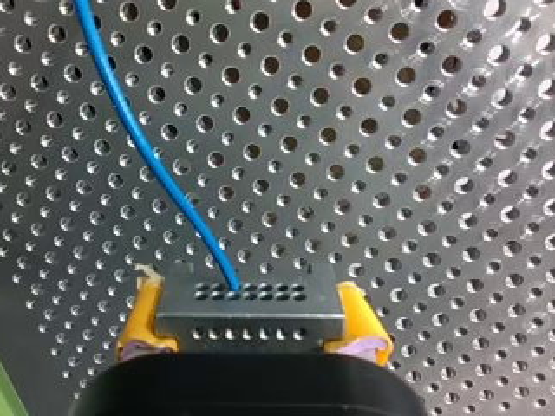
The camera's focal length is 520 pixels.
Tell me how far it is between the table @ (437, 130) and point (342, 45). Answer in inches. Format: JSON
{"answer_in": 2.5}
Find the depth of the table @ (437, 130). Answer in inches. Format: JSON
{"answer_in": 10.3}
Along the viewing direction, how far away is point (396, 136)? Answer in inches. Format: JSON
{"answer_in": 10.4}
